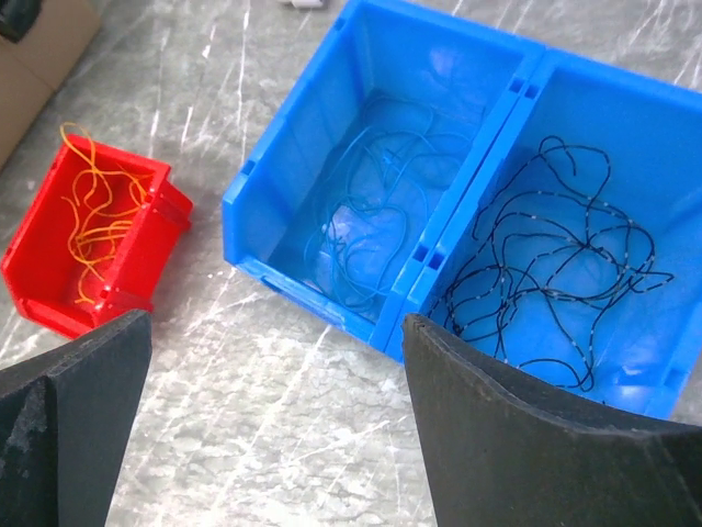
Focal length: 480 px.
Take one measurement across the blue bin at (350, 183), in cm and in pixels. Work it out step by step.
Real span: about 14.9 cm
Edges: (284, 102), (461, 198)
Span in pixels = sqrt((461 - 284)^2 + (198 - 102)^2) = 201 px
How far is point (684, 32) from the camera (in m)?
0.416
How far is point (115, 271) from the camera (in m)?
0.398
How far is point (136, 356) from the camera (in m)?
0.134
